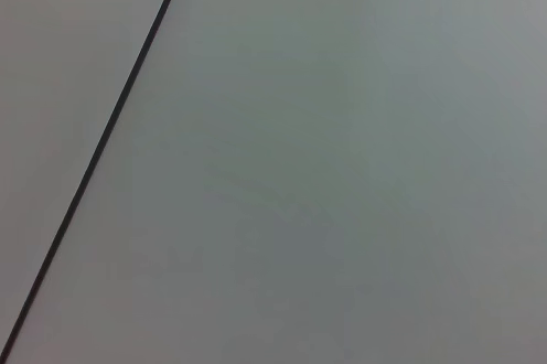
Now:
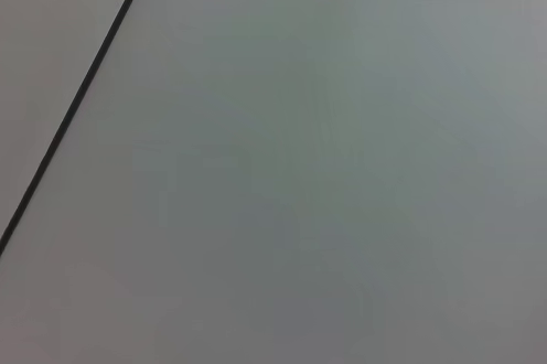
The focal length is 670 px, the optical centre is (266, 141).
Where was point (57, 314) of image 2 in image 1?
[104, 317]
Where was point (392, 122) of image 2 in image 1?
[415, 121]
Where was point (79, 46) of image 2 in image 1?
[114, 63]
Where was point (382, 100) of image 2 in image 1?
[405, 100]
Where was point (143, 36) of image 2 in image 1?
[174, 50]
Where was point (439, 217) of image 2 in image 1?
[466, 212]
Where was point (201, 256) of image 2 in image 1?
[236, 257]
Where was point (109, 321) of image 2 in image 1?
[153, 322]
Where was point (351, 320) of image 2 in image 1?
[383, 314]
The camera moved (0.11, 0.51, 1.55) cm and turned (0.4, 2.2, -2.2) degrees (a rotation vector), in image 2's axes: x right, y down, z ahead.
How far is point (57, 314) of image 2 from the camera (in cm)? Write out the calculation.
In image 1: (104, 317)
Lens distortion: small
Without the rotation = (104, 317) rotated by (-0.4, -2.2, 2.2) degrees = (69, 317)
Disparity in x = 69 - 57 = 12 px
Pixels from centre = 69 - 266 = -197 px
Depth = (focal length * move right - pixels from centre * move ahead) / disparity = (670 * 0.11 - (-197) * 1.55) / 12 = (73.7 - (-305.35)) / 12 = 379.05 / 12 = 31.6 cm
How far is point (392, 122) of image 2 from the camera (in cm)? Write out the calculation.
In image 1: (415, 121)
Lens distortion: small
Without the rotation = (415, 121) rotated by (-0.4, -2.2, 2.2) degrees = (389, 131)
Disparity in y = 131 - 122 = 9 px, too small to triangulate
Estimated depth ~ 42.4 cm
